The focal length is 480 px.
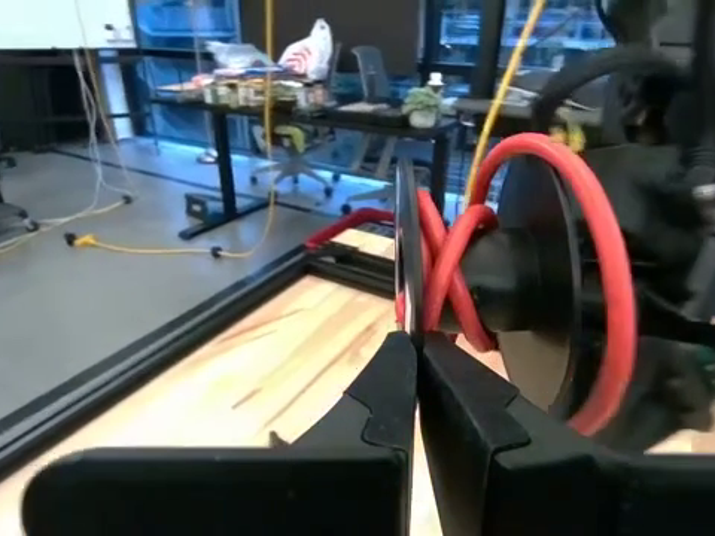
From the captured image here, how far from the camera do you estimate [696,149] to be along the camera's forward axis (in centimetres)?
20.2

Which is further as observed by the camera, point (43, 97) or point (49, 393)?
point (43, 97)

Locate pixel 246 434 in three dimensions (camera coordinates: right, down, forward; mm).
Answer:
(-101, 152, 440)

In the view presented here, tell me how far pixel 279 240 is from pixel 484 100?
2081mm

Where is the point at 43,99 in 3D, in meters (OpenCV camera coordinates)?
(-2.850, -1.536, 4.385)

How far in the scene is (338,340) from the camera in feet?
1.886

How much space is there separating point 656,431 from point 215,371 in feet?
1.400

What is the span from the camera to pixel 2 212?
9.659ft

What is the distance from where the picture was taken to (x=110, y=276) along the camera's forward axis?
2.498 meters

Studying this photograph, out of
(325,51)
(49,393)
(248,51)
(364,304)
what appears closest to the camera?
(364,304)

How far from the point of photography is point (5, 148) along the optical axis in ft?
13.766

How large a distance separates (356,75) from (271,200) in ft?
3.455

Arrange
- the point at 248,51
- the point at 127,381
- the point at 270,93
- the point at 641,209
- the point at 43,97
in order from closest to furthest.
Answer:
the point at 641,209 < the point at 127,381 < the point at 270,93 < the point at 248,51 < the point at 43,97

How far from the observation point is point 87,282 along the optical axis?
2.430 m

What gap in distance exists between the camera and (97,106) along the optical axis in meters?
4.615

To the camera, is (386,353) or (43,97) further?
(43,97)

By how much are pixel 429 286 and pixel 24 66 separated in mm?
5268

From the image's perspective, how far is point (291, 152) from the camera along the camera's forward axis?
140.54 inches

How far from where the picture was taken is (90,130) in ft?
15.413

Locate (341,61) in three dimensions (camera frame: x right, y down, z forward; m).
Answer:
(-0.112, -1.483, 3.477)

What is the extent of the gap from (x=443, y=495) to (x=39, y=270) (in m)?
2.985

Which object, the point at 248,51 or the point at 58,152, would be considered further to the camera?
the point at 58,152

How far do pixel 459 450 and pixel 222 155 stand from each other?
10.271 feet
